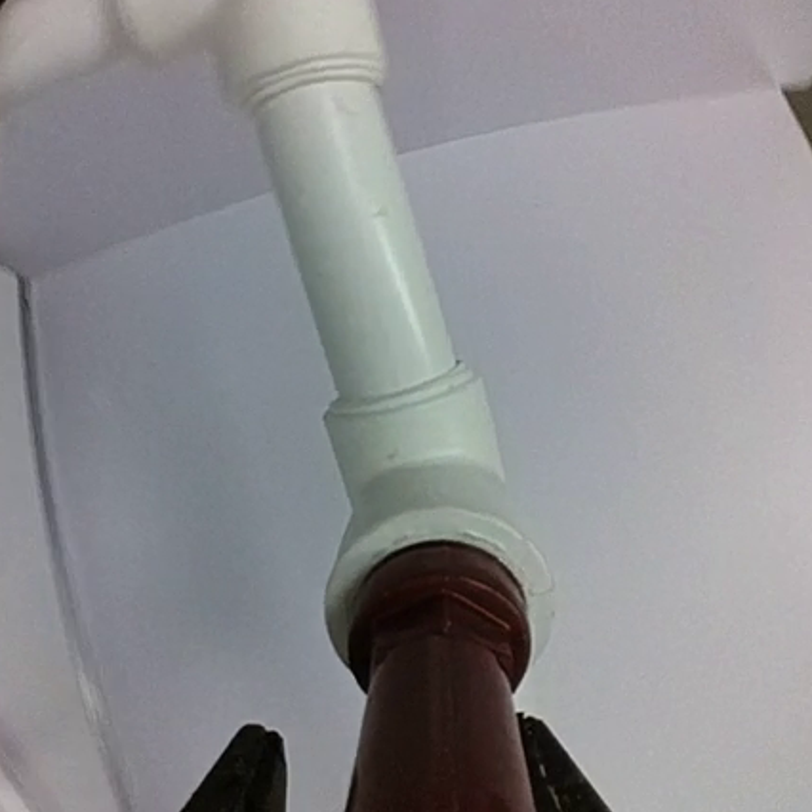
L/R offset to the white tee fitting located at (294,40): left 0.018 m
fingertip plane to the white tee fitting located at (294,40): 0.057 m
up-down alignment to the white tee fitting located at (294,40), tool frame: up 0.102 m
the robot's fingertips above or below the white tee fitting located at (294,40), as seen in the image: below
